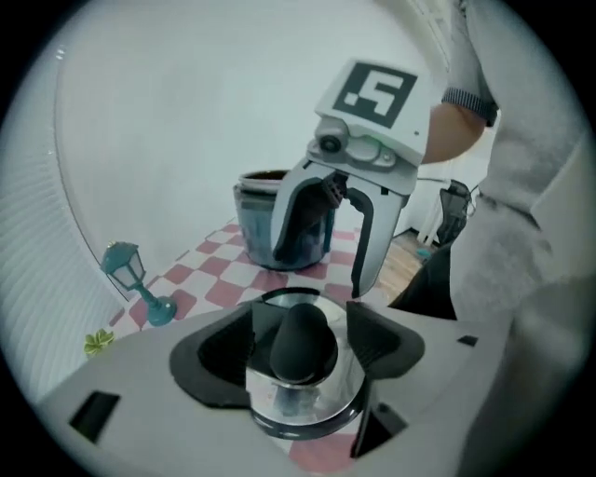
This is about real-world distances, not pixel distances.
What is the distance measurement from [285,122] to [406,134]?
69.2 centimetres

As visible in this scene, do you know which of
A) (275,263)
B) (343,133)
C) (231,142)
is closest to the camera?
(343,133)

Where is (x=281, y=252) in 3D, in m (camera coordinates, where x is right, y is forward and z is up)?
(-0.018, 0.148, -0.018)

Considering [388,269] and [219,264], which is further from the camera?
[388,269]

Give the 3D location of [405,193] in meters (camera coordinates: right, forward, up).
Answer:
(0.100, 0.109, 0.040)

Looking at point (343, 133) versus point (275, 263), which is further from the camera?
point (275, 263)

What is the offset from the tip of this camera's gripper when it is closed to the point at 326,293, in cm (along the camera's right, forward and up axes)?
(4.6, 14.7, -5.9)

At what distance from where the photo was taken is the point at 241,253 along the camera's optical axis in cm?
41.4

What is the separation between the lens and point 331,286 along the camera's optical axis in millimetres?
319

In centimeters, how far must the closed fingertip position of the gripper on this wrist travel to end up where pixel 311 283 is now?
22.5

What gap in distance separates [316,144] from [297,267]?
27.3 centimetres

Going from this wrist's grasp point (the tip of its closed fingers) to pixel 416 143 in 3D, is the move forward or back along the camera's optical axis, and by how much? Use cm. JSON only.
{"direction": "back", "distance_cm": 2.5}

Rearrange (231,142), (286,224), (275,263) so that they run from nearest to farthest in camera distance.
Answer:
1. (286,224)
2. (275,263)
3. (231,142)

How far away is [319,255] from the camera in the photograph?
0.354 m

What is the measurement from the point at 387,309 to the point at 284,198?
0.434ft

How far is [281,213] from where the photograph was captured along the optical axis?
0.146 m

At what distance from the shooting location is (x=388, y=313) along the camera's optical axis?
62 millimetres

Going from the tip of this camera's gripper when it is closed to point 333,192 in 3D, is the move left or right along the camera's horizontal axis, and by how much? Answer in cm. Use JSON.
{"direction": "right", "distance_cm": 3.4}

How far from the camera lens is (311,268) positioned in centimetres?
36.9

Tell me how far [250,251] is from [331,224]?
0.208m

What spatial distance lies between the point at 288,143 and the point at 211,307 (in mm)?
741

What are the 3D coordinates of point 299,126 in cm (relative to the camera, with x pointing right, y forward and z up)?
(0.6, 61.2, 56.3)

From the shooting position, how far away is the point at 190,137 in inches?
16.52

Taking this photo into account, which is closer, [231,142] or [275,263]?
[275,263]

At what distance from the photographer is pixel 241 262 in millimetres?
382

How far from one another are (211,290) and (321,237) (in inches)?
11.40

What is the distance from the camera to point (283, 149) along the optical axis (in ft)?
2.095
